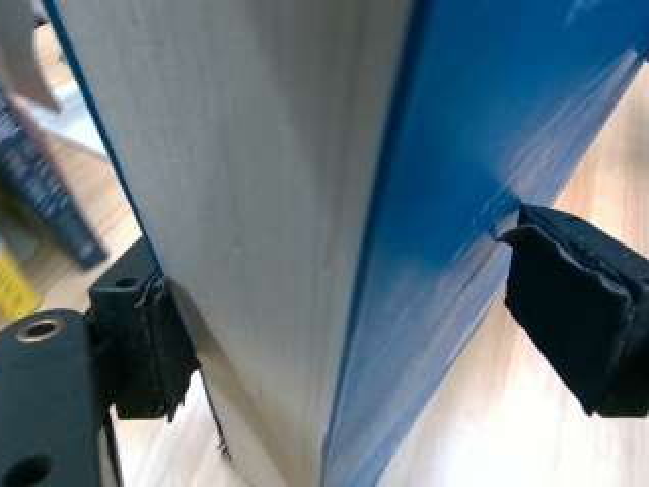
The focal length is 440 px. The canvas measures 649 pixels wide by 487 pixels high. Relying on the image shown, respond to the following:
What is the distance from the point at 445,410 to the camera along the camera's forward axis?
184 millimetres

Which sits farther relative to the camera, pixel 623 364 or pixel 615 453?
pixel 615 453

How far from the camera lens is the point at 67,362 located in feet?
0.210

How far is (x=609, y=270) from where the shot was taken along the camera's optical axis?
0.218 ft

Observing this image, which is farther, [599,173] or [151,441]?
[599,173]

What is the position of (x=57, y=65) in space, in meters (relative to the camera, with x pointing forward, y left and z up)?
(0.383, 0.231, 0.154)

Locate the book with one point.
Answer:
(311, 203)

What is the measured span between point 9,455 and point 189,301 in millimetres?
34

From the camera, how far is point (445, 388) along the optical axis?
191mm

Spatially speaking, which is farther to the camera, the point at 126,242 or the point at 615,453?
the point at 126,242

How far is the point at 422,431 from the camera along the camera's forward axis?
0.587 feet

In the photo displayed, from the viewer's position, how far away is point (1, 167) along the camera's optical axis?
0.180 m

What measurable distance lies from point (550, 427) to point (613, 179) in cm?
19.4

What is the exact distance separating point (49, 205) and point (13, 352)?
0.158m

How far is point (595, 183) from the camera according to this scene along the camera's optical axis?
0.289m

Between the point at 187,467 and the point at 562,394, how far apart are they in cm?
15.9

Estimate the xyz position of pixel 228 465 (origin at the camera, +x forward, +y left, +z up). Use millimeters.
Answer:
(169, 37, -85)

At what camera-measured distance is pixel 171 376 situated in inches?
3.32
